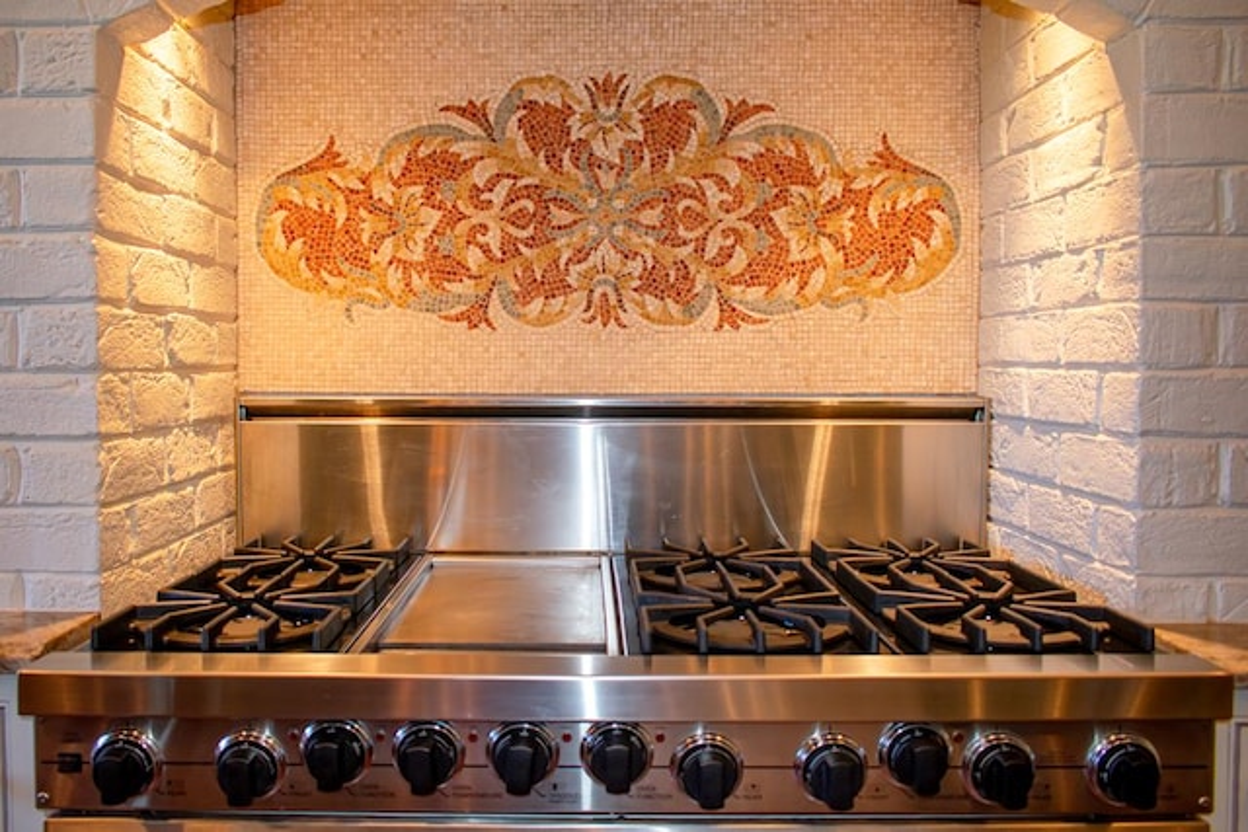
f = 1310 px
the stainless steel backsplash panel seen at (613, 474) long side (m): 1.14
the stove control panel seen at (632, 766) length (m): 1.26
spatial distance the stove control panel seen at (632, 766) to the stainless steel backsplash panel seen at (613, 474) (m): 0.68
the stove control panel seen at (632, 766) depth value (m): 1.39
